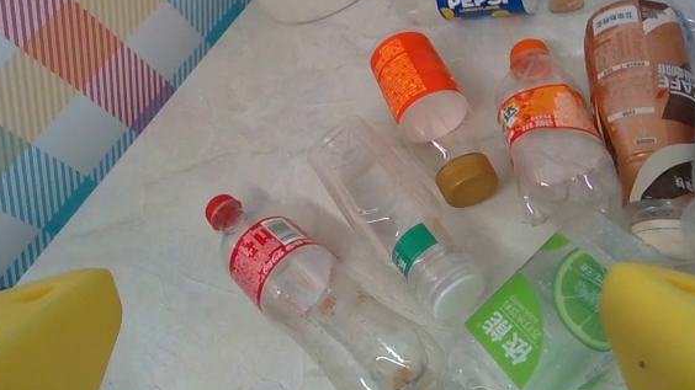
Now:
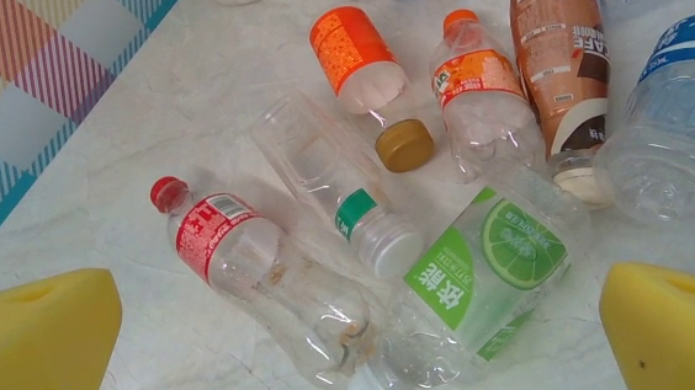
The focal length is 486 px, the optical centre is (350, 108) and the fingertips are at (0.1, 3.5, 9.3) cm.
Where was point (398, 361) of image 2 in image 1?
out of view
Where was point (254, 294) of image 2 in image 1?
[305, 324]
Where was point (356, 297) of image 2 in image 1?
[412, 337]
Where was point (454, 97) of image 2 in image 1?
[523, 134]
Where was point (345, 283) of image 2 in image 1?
[401, 322]
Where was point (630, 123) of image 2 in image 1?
out of view
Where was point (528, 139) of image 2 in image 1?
[603, 183]
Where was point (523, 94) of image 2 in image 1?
[598, 133]
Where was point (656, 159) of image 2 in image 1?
out of view
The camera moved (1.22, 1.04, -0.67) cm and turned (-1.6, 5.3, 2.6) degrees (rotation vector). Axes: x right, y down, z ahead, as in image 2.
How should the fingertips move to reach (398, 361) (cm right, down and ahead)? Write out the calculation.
Match in image 1: out of view, so can't triangulate
Depth ~ 25.4 cm
Right of the camera = (x - centre x) * depth / focal length = (398 - 350) * 25.4 / 486 = 2.5 cm
Down from the camera = (y - centre y) * depth / focal length = (361 - 108) * 25.4 / 486 = 13.2 cm
Offset = (right, down, depth) - fingertips = (2.5, 13.2, 25.4) - (0.1, 3.5, 9.3) = (2.4, 9.7, 16.1) cm
Between the fingers? no
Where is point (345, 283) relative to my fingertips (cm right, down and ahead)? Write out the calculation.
Match in image 1: (401, 322)
Lens distortion: small
Without the rotation = (401, 322) rotated by (1.6, -5.3, -2.6) degrees = (365, 303)
Disparity in x = 365 - 345 = 20 px
Pixels from centre = 365 - 350 = 15 px
Depth = (focal length * move right - pixels from centre * move ahead) / disparity = (486 * 1.22 - 15 * (-0.67)) / 20 = (592.92 - (-10.05)) / 20 = 602.97 / 20 = 30.1 cm
Right of the camera = (x - centre x) * depth / focal length = (345 - 350) * 30.1 / 486 = -0.3 cm
Down from the camera = (y - centre y) * depth / focal length = (283 - 108) * 30.1 / 486 = 10.8 cm
Offset = (right, down, depth) - fingertips = (-0.3, 10.8, 30.1) - (0.1, 3.5, 9.3) = (-0.4, 7.3, 20.8) cm
Between the fingers? no
